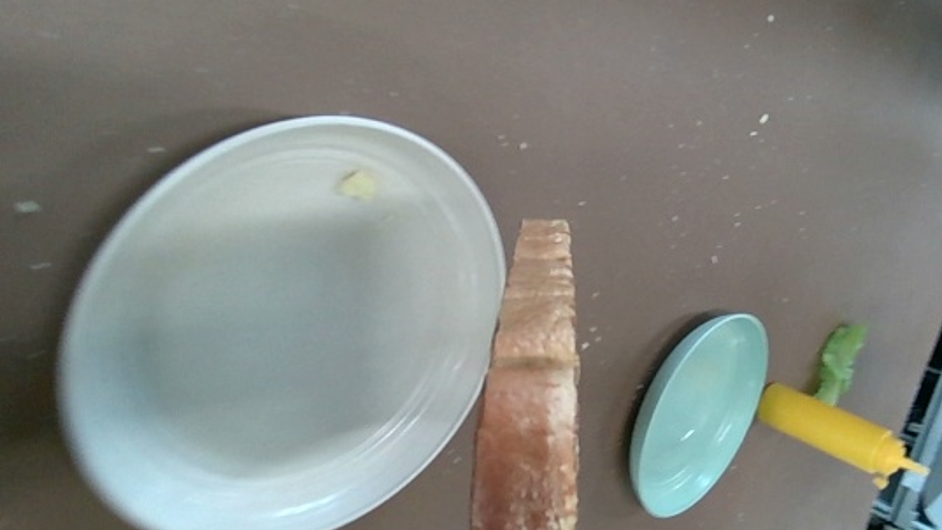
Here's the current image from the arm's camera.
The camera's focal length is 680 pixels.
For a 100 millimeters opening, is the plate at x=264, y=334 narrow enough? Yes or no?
no
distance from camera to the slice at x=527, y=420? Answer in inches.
roughly 4.5 inches
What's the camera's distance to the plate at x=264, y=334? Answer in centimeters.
roughly 28.9 centimeters
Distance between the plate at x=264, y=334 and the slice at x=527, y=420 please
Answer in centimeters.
roughly 21.3 centimeters
